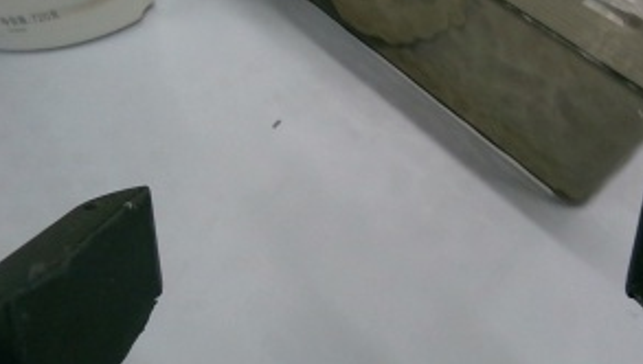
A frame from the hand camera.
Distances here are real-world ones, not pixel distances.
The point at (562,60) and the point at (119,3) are 236 millimeters apart.
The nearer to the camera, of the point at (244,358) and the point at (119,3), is the point at (244,358).
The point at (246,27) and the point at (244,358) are 190 millimeters apart.
